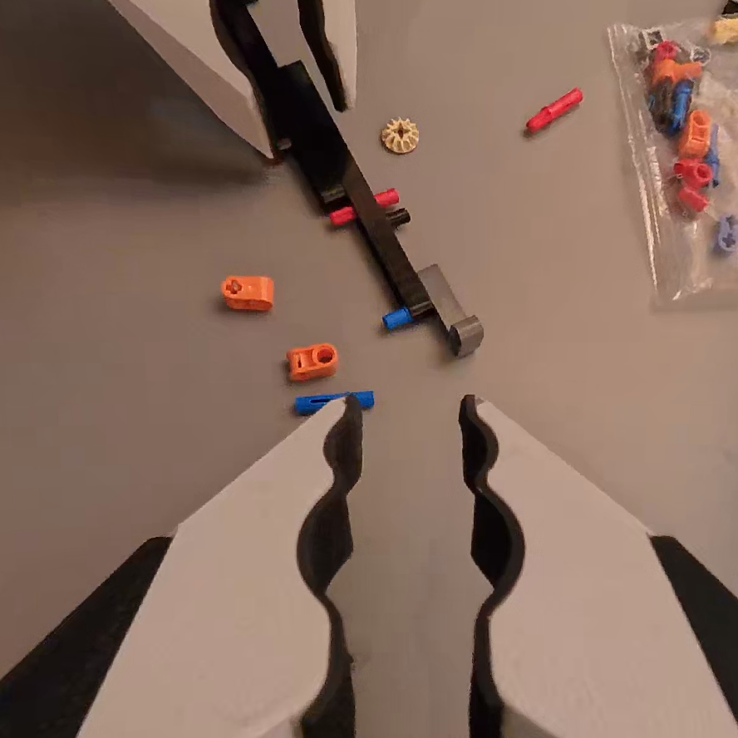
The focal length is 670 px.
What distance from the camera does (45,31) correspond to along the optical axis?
262mm

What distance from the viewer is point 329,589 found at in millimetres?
190

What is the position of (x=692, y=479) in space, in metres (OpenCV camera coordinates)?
(0.103, 0.036, 0.202)

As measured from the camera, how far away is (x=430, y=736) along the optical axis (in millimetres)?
174

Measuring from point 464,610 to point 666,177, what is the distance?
166mm

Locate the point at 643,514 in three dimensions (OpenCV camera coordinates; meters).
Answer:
(0.086, 0.047, 0.198)

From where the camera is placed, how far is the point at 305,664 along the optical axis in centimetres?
7.1

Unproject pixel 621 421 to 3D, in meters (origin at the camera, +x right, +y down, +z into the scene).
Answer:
(0.081, 0.019, 0.209)

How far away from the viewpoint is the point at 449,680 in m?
0.18

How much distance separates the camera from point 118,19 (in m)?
0.26

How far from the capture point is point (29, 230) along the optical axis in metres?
0.23

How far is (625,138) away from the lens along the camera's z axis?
249 millimetres

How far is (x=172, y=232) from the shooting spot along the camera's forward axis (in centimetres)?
23.3
